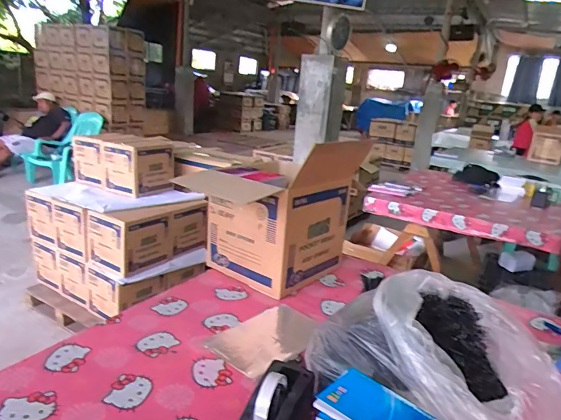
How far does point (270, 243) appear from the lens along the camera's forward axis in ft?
3.603

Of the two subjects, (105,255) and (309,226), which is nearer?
(309,226)

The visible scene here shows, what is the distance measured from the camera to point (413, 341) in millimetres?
636

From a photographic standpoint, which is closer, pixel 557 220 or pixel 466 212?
pixel 466 212

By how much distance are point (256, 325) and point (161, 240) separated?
1.497 meters

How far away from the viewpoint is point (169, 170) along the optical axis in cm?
286.0

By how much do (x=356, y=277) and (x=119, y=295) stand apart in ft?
5.195

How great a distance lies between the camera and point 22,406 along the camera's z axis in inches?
27.48

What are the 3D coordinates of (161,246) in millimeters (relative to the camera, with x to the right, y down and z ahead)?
(-686, 212, 2417)

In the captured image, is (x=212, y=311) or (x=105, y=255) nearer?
(x=212, y=311)

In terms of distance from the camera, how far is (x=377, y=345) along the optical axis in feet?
2.134

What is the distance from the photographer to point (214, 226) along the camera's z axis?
4.001 ft

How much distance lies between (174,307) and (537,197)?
7.787 feet

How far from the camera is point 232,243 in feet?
3.996

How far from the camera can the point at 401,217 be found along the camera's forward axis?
7.782 feet

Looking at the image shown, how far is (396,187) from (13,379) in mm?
2304

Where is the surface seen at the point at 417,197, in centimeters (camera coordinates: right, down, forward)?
(82.2, -7.5, 252.0)

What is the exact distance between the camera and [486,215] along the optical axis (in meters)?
2.118

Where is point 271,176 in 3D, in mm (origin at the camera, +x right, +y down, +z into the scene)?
(-25, -97, 1204)

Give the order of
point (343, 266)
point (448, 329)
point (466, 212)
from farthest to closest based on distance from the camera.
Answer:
point (466, 212), point (343, 266), point (448, 329)

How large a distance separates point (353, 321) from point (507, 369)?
0.882ft

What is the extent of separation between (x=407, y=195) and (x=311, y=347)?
1.929m

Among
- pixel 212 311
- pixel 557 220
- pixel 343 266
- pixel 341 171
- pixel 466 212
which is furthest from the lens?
pixel 557 220
